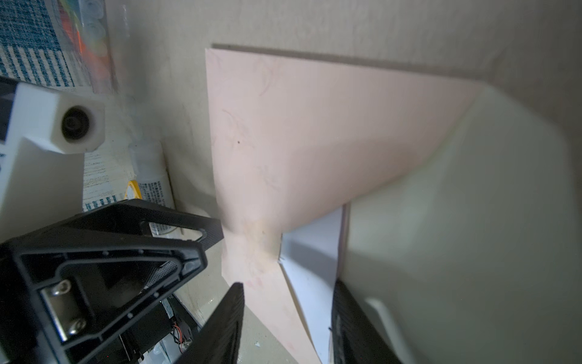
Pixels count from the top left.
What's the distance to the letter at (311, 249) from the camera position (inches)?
3.8 inches.
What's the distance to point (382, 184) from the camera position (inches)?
2.6 inches.
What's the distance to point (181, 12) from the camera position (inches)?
4.3 inches.
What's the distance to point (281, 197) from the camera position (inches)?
3.9 inches.
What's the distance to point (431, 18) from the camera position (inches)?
1.9 inches.
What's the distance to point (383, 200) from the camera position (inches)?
2.7 inches.
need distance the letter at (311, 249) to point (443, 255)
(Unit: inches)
2.0 inches.
